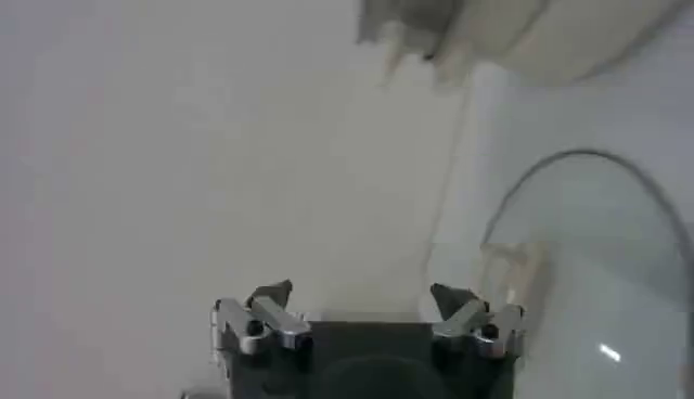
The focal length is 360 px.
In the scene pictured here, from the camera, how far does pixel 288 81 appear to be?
662 mm

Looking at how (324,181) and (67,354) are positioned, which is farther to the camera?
(67,354)

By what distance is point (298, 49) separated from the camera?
650 mm

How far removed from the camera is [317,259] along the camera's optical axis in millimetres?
727

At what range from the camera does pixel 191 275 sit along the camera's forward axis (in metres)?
0.73

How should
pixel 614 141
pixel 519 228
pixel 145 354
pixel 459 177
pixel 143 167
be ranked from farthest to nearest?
pixel 145 354, pixel 143 167, pixel 459 177, pixel 519 228, pixel 614 141

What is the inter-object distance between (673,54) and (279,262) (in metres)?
0.64

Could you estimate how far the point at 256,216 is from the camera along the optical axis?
71.1cm

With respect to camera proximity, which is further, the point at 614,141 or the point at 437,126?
the point at 437,126

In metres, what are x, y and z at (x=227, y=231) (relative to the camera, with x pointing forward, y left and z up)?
(0.716, 0.235, -0.063)

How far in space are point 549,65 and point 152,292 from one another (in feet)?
2.57

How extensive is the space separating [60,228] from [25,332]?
249 millimetres

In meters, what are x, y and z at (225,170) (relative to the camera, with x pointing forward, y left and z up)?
(0.694, 0.232, 0.057)

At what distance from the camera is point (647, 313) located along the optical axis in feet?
0.78

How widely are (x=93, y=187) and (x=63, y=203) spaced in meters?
0.07

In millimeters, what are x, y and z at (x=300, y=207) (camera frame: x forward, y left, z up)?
(708, 86, -15)

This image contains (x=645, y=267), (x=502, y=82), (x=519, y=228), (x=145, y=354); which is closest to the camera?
(x=645, y=267)

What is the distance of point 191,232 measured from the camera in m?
0.72

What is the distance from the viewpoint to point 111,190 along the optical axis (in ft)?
2.30

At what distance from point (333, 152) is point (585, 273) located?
18.70 inches

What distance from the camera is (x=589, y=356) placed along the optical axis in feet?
0.92

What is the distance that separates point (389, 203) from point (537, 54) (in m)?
0.43

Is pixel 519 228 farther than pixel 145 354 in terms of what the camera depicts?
No
